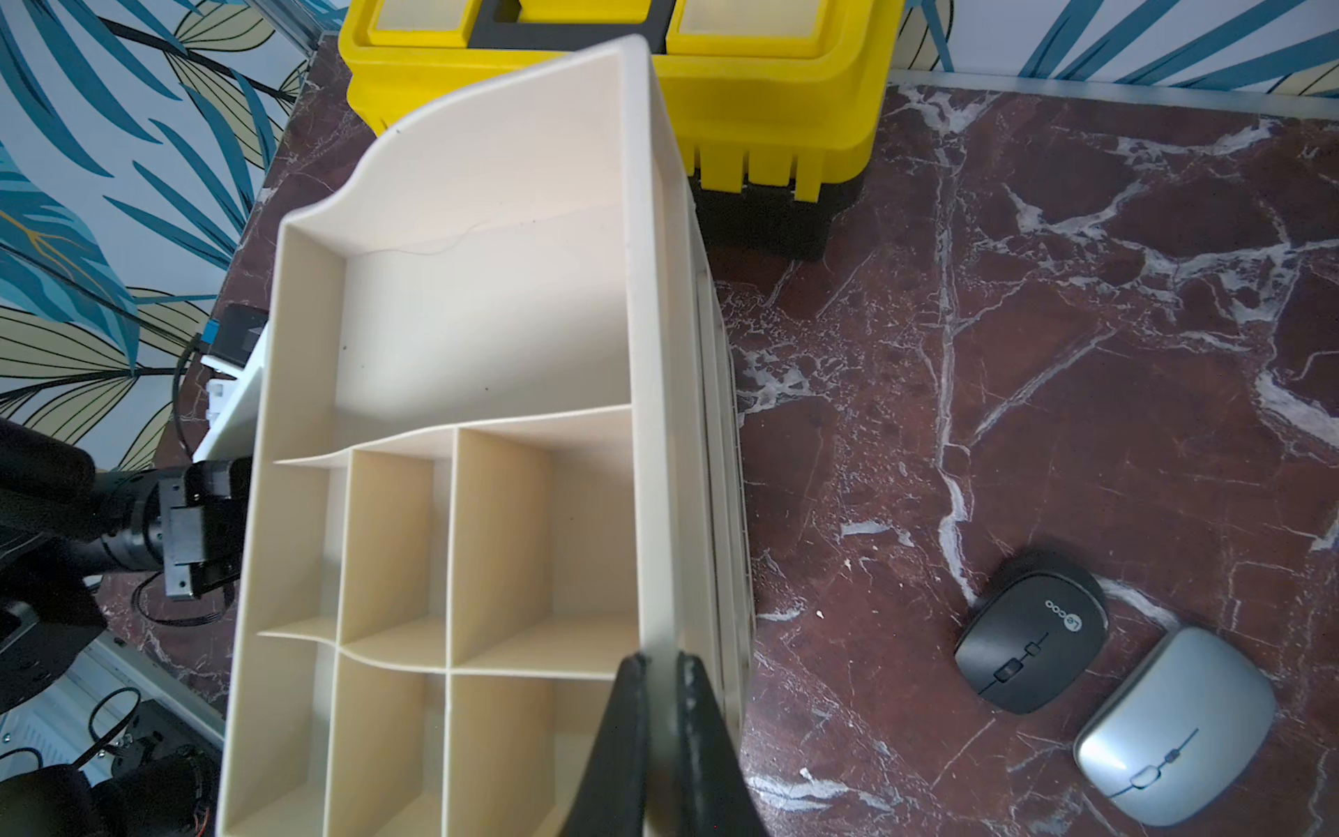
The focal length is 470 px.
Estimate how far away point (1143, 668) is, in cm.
28.9
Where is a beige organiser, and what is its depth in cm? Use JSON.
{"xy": [648, 291], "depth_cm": 10.0}
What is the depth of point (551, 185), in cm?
16.3
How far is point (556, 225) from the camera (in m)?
0.175
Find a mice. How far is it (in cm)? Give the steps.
Pixel: (1031, 630)
Edge pixels: (980, 696), (1083, 567)
Size in pixels = sqrt((1083 - 980)^2 + (696 - 567)^2) = 165 px
Physical size ≈ 10.1 cm
Depth = focal length * physical size / size in pixels = 470 * 10.1 / 165 = 28.8 cm
